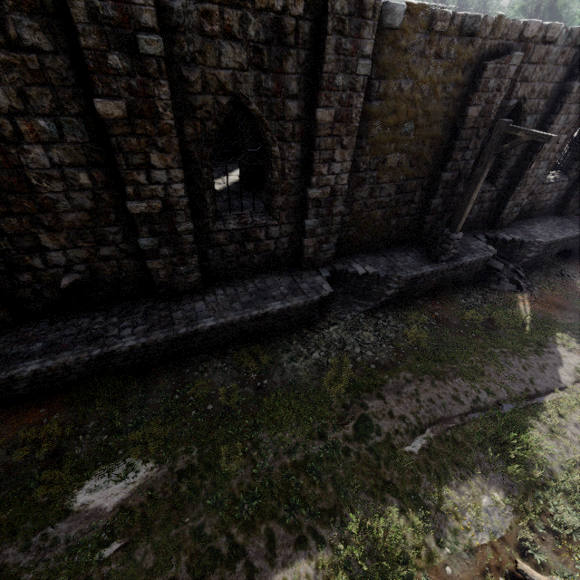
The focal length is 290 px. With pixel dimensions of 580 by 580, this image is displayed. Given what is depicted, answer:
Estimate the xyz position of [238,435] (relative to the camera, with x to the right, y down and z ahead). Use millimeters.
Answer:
(-1169, 3321, 6621)

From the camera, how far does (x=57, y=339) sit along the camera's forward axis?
7.36m

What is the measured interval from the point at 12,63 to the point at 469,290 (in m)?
14.8

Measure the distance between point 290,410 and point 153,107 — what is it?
729 cm

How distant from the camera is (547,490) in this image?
6473 mm

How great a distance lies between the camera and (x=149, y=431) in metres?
6.57

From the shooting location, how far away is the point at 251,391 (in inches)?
303

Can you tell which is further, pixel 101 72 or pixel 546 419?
pixel 546 419

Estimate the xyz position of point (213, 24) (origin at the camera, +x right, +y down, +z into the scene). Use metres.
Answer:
(-1.48, -5.13, 5.60)

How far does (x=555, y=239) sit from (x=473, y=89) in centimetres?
878

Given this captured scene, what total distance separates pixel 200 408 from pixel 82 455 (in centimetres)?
250

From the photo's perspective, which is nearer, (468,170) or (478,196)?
(468,170)

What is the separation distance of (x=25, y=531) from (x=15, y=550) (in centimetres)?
25

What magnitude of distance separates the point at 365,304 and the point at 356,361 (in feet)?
8.54

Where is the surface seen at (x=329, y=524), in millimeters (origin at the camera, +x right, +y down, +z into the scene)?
(765, 4547, 5629)

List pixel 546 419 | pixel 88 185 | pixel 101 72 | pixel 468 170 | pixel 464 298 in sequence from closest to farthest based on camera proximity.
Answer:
pixel 101 72 < pixel 88 185 < pixel 546 419 < pixel 468 170 < pixel 464 298

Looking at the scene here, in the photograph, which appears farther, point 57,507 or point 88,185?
point 88,185

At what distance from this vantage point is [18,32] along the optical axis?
4.74 meters

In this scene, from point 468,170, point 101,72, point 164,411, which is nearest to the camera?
point 101,72

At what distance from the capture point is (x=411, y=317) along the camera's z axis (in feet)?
33.7

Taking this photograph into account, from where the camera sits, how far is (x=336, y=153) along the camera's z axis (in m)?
8.02

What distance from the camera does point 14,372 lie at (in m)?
6.48

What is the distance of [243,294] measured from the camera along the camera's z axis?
9.12m
